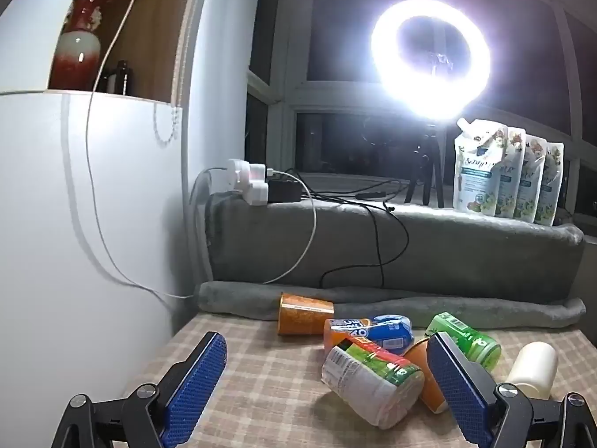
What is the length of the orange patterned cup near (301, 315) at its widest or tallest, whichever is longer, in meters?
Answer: 0.084 meters
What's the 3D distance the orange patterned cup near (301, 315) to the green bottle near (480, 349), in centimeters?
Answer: 26.8 centimeters
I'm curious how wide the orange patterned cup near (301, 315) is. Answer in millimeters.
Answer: 58 millimeters
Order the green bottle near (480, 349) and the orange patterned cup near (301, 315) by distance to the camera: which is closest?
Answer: the green bottle
